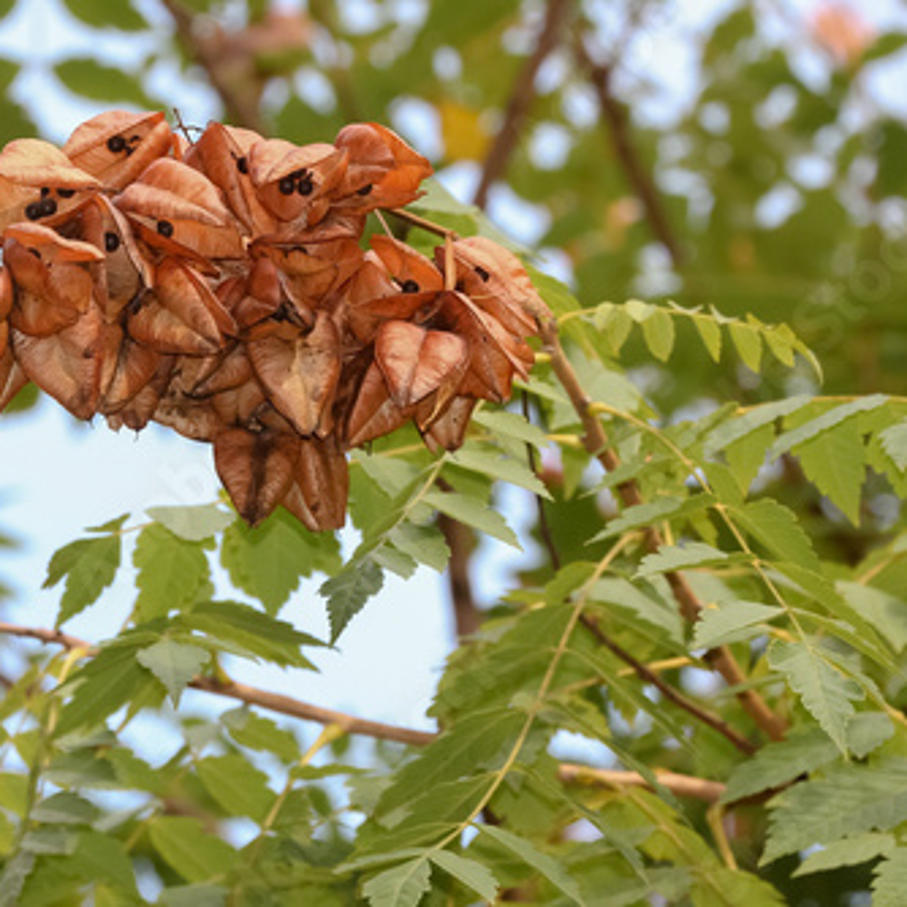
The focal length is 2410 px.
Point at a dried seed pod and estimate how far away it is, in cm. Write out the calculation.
Position in the image: (180, 213)
Edge pixels: (134, 183), (243, 253)
Span in the image = √((243 - 134)² + (253 - 183)²) = 130 px
True span ≈ 3.8 cm
Depth = focal length · true span / span in the image = 2410 · 3.8 / 130 = 70.4 cm
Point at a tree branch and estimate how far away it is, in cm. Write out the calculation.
Position in the image: (653, 536)
Edge pixels: (539, 329), (772, 737)
Span in the image = √((772 - 539)² + (737 - 329)²) = 470 px
True span ≈ 17.6 cm
Depth = focal length · true span / span in the image = 2410 · 17.6 / 470 = 90.2 cm
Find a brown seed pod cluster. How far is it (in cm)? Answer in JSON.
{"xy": [218, 302], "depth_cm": 71.0}
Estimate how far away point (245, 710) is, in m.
0.921
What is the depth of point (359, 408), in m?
0.731
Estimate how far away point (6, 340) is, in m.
0.713
